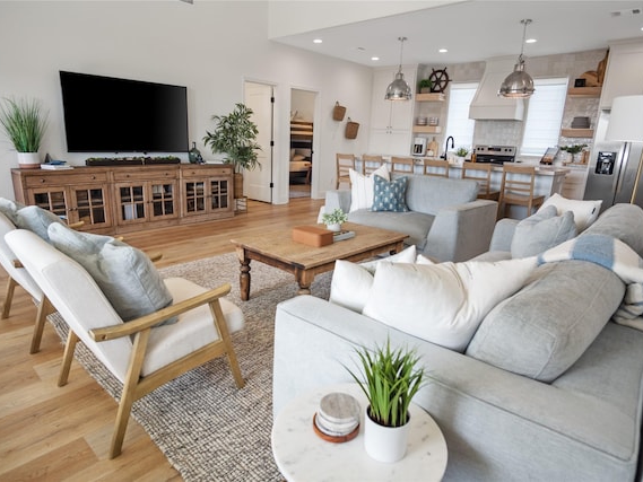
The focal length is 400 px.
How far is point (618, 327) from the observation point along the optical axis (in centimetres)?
145

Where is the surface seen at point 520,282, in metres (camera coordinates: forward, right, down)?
(1.27, 0.63, 0.13)

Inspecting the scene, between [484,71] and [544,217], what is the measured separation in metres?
5.98

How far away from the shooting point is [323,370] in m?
1.26

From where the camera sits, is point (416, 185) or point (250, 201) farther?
point (250, 201)

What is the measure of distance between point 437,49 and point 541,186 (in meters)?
3.16

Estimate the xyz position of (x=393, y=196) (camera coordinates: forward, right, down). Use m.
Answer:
(4.11, 0.74, -0.45)

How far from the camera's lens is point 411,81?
809cm

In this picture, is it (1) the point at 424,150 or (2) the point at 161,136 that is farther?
(1) the point at 424,150

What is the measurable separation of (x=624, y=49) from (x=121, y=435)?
291 inches

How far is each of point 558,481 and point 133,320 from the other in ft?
4.74

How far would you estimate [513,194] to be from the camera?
5.07 meters

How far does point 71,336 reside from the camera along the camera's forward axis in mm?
1925

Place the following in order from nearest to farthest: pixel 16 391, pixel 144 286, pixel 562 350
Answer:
pixel 562 350, pixel 144 286, pixel 16 391

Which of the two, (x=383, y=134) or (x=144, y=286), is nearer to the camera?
(x=144, y=286)

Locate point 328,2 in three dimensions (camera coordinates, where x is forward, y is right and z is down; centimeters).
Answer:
(546, 9, -328)

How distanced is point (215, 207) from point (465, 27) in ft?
13.9

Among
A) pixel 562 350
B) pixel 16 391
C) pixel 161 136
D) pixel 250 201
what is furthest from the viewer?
pixel 250 201

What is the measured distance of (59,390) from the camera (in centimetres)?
196

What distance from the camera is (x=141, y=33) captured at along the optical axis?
197 inches

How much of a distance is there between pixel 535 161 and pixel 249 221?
203 inches

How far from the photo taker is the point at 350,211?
432 cm

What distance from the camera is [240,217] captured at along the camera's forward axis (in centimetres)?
613
